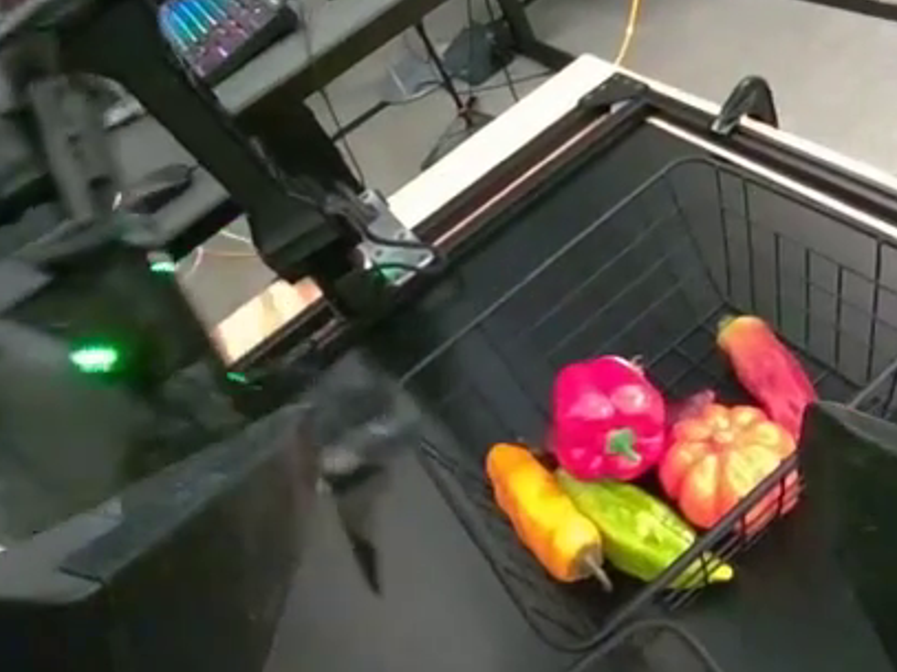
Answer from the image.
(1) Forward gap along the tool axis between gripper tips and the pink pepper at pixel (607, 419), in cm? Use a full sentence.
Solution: Counting only the direction the gripper points, the pink pepper at pixel (607, 419) is ahead of the jaw tips by 28.7 centimeters.
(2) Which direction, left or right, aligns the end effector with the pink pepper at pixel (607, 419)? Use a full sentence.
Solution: In the photo, the pink pepper at pixel (607, 419) is found to the right of the gripper.
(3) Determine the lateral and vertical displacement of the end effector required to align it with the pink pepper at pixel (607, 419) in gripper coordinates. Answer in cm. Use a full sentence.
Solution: The sideways and vertical offset from the gripper's axis to the pink pepper at pixel (607, 419) is 5.1 centimeters right and 15.7 centimeters down.
